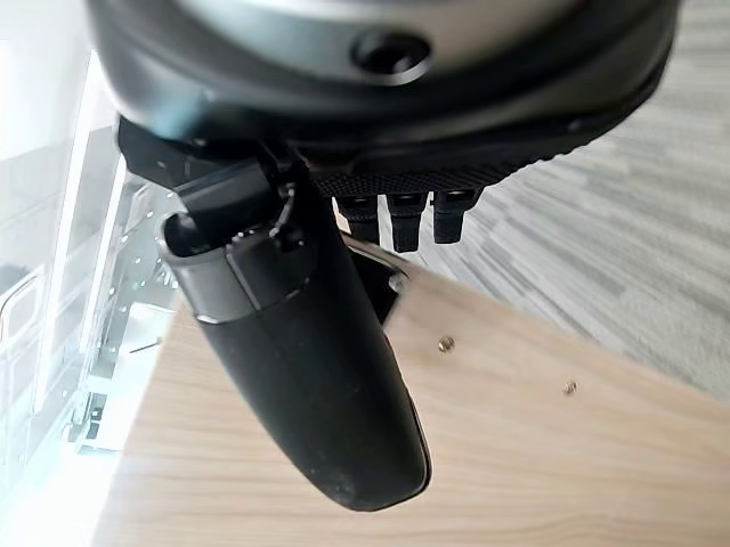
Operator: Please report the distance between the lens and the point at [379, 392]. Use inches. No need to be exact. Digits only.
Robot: 3
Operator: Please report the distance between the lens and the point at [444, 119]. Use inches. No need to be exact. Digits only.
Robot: 2
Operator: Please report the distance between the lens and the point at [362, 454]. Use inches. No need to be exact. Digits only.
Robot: 3
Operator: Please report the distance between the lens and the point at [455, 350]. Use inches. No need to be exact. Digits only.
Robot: 6
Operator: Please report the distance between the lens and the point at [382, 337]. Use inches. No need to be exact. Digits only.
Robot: 3
